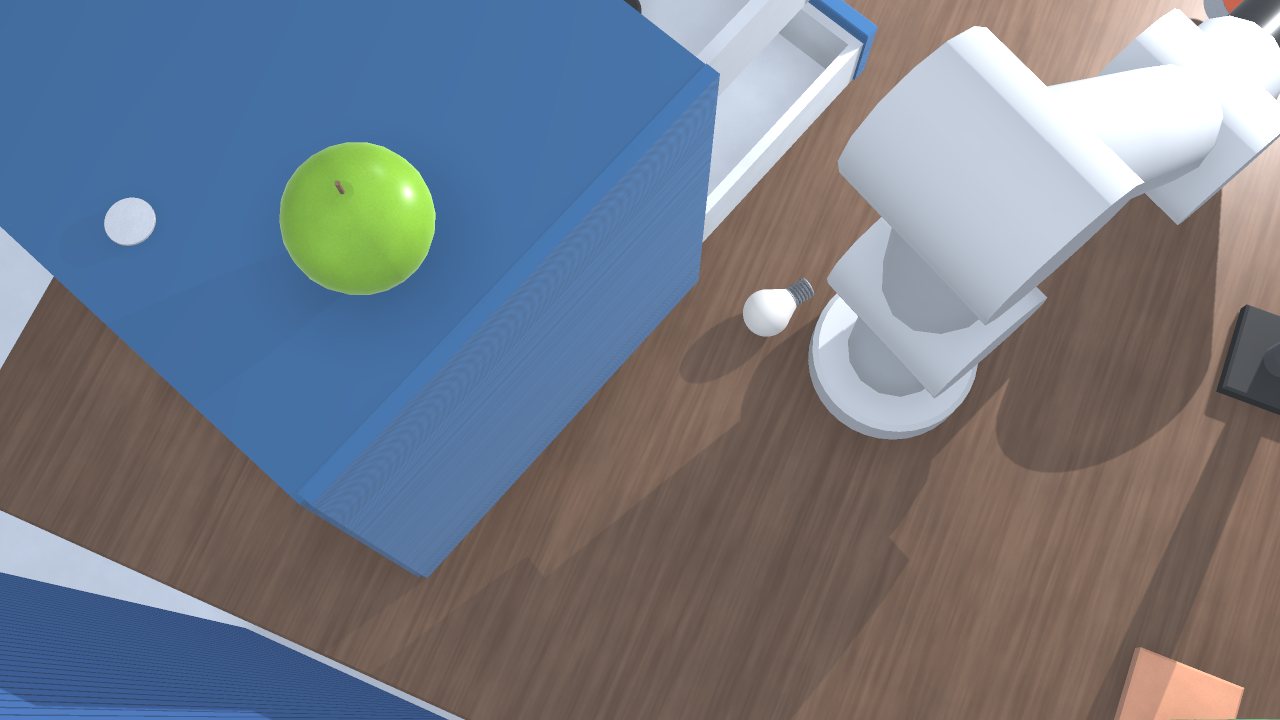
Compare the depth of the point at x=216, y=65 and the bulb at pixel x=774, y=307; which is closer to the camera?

The point at x=216, y=65 and the bulb at pixel x=774, y=307 differ in depth, and the closer of them is the point at x=216, y=65.

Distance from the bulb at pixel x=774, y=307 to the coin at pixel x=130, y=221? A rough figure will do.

Measured in 3D, the distance from the coin at pixel x=130, y=221 to the bulb at pixel x=774, y=307 is 47 centimetres.

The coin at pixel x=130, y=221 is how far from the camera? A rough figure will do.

Looking through the camera, the coin at pixel x=130, y=221 is about 66 centimetres away.

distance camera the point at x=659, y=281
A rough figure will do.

The range from the camera to the point at x=659, y=281 is 90 centimetres.

